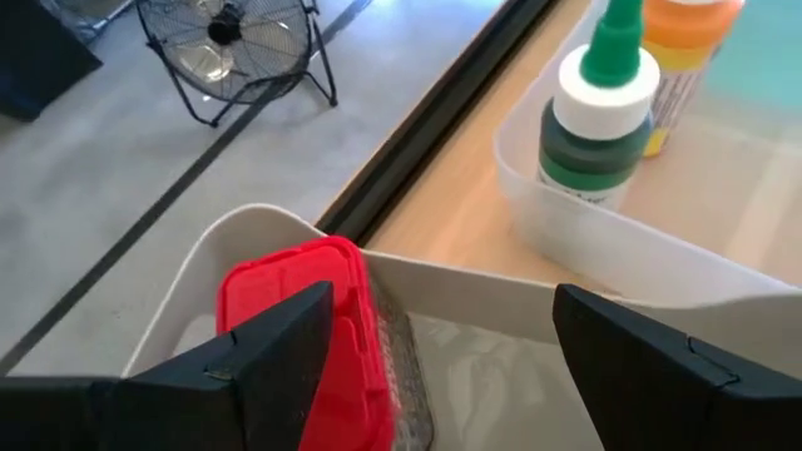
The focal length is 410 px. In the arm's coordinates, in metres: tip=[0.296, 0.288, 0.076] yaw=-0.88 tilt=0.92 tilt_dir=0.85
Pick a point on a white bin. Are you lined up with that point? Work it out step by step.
White bin: at (505, 400)
Spot straight below the gripper: (468, 368)
Offset right in the picture ~ 0.014 m
Offset up in the picture ~ -0.013 m
Picture right, in the arm's axes = (cos(yaw), sin(yaw)) = (cos(-0.88), sin(-0.88)) = (0.637, -0.771)
Picture up, in the arm's axes = (-sin(yaw), cos(yaw)) = (0.771, 0.637)
Move = offset right * picture right + offset up * picture up = 0.014 * (0.637, -0.771) + (-0.013) * (0.771, 0.637) = (-0.001, -0.019) m
Goal = tip + move = (0.296, 0.288) + (-0.001, -0.019) = (0.295, 0.269) m
Length of the move = sqrt((-0.001)**2 + (-0.019)**2) = 0.019 m
Lined up (within 0.02 m)? 0.019 < 0.02, so yes
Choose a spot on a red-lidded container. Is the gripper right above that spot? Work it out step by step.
Red-lidded container: at (348, 424)
Spot straight below the gripper: (468, 368)
Offset right in the picture ~ -0.024 m
Offset up in the picture ~ -0.029 m
Picture right, in the arm's axes = (cos(yaw), sin(yaw)) = (cos(-0.88), sin(-0.88)) = (0.637, -0.771)
Picture up, in the arm's axes = (-sin(yaw), cos(yaw)) = (0.771, 0.637)
Move = offset right * picture right + offset up * picture up = -0.024 * (0.637, -0.771) + (-0.029) * (0.771, 0.637) = (-0.038, 0.000) m
Goal = tip + move = (0.296, 0.288) + (-0.038, 0.000) = (0.258, 0.288) m
Length of the move = sqrt((-0.038)**2 + 0.000**2) = 0.038 m
Lined up (within 0.02 m)? 0.038 >= 0.02, so no
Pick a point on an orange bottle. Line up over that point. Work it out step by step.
Orange bottle: at (689, 24)
Spot straight below the gripper: (468, 368)
Offset right in the picture ~ 0.094 m
Offset up in the picture ~ 0.096 m
Picture right, in the arm's axes = (cos(yaw), sin(yaw)) = (cos(-0.88), sin(-0.88)) = (0.637, -0.771)
Picture up, in the arm's axes = (-sin(yaw), cos(yaw)) = (0.771, 0.637)
Move = offset right * picture right + offset up * picture up = 0.094 * (0.637, -0.771) + 0.096 * (0.771, 0.637) = (0.134, -0.011) m
Goal = tip + move = (0.296, 0.288) + (0.134, -0.011) = (0.430, 0.277) m
Length of the move = sqrt(0.134**2 + (-0.011)**2) = 0.134 m
Lined up to begin with (within 0.02 m)? 0.134 >= 0.02, so no
